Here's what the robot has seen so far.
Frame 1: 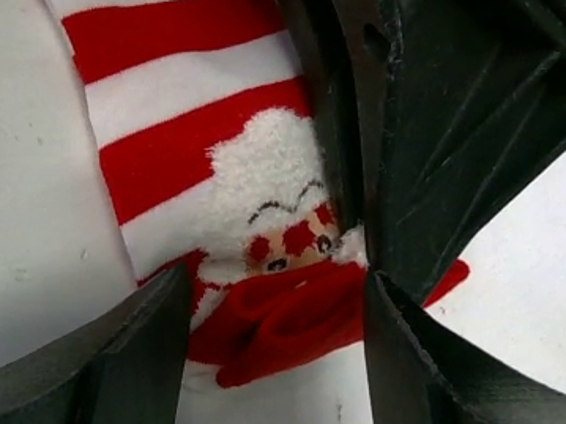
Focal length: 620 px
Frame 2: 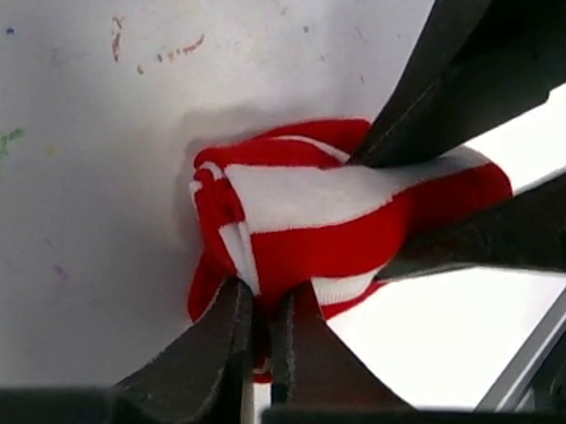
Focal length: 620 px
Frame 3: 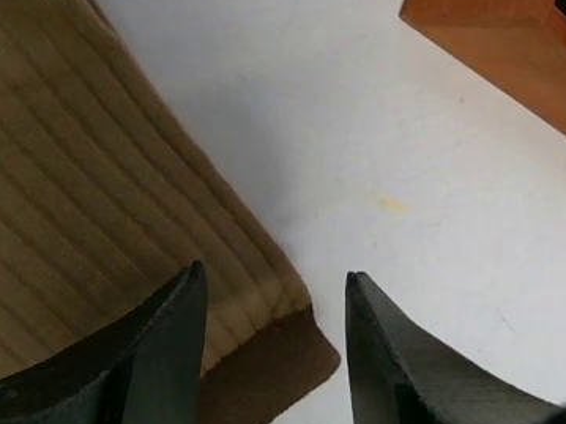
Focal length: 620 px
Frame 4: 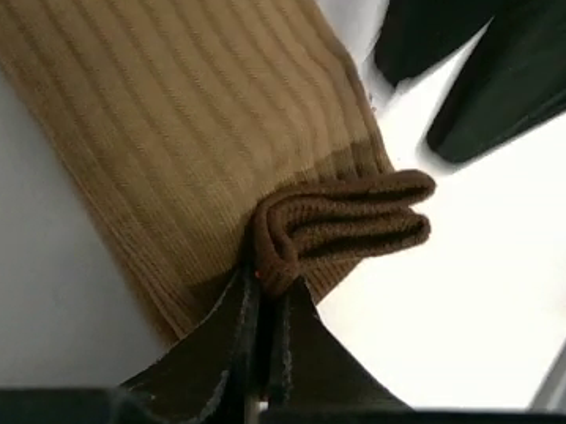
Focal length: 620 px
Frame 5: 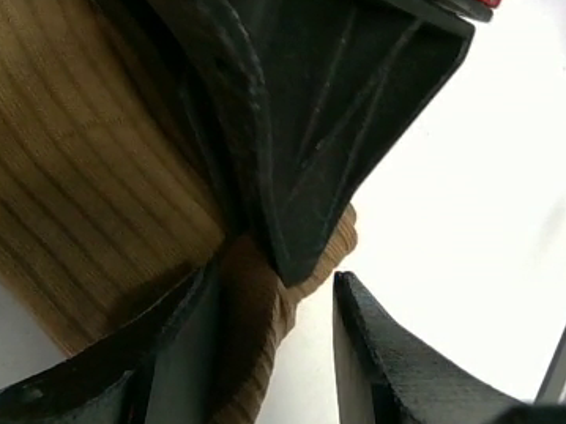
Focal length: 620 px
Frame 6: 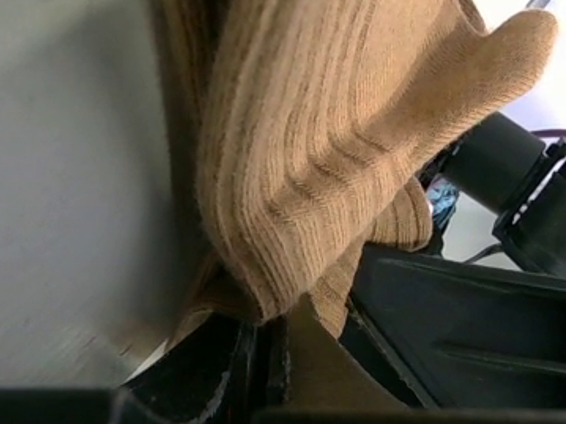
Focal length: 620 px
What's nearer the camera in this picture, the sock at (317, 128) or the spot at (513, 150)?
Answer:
The sock at (317, 128).
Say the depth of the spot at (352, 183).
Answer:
~12.7 cm.
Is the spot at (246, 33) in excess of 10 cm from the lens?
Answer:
Nope.
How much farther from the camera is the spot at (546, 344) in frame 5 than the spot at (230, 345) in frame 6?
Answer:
20.2 cm.
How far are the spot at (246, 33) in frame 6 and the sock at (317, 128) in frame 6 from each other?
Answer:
~3.8 cm.
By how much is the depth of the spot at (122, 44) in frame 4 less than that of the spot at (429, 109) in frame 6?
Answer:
2.7 cm.
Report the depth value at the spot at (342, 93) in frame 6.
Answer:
~11.2 cm.
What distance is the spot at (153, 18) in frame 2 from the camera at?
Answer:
~13.3 cm.
